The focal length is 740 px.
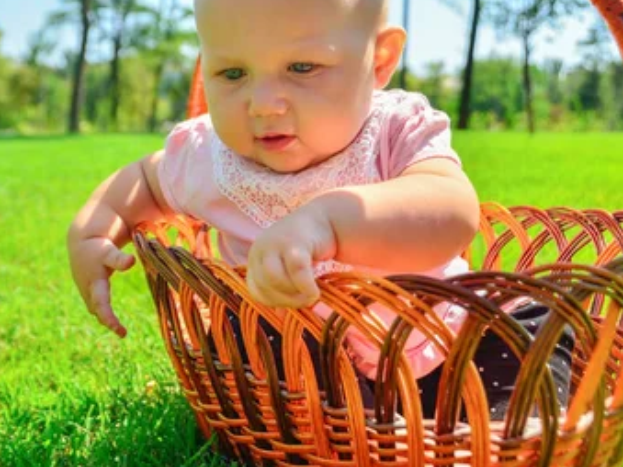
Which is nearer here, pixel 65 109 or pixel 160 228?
pixel 160 228

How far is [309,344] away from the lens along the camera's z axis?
1.31 meters

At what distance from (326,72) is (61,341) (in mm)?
1240

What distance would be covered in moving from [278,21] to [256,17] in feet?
0.12

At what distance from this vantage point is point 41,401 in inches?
63.5

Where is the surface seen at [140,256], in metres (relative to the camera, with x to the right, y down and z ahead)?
(-0.29, 0.04, 1.24)

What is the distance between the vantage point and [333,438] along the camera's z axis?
107 centimetres

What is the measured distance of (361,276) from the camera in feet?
2.91

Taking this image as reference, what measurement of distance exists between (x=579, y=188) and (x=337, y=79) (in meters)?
4.18

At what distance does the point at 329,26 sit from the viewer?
1.18 meters

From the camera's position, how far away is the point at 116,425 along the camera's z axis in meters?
1.48

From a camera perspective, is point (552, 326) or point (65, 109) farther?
point (65, 109)

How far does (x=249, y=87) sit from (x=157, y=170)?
428mm

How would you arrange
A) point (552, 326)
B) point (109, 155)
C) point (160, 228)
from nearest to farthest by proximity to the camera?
1. point (552, 326)
2. point (160, 228)
3. point (109, 155)

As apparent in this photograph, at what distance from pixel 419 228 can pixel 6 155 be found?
33.0 feet

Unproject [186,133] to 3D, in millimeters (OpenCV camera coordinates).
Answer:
(-273, -219, 1589)

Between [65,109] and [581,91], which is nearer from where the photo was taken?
[581,91]

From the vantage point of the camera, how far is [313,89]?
1.21m

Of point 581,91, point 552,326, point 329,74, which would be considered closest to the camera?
point 552,326

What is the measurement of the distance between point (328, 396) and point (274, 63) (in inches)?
20.5

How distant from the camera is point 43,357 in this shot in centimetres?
193

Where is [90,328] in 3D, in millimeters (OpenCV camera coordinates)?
(-654, 281, 2154)

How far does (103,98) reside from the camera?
3544 cm
